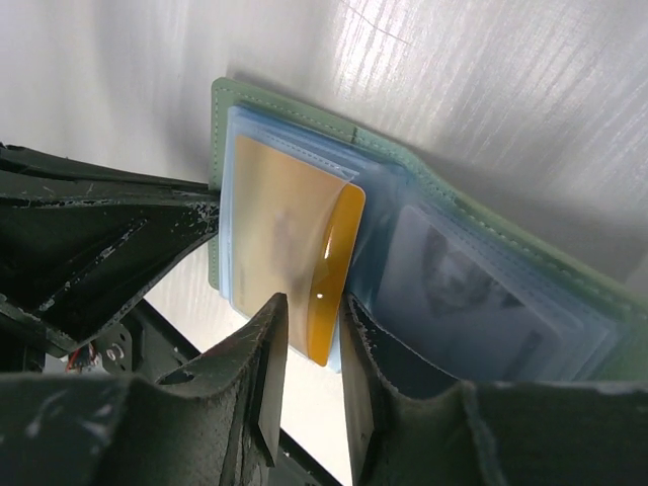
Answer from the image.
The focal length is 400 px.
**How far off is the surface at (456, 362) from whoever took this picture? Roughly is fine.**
5 inches.

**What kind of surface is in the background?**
A smooth, shiny, pale grey surface

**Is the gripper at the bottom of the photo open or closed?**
It is slightly open, with a narrow gap between its fingertips.

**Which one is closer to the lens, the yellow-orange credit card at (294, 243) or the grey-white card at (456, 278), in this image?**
The grey-white card.

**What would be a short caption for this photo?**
Robot gripper at a card holder

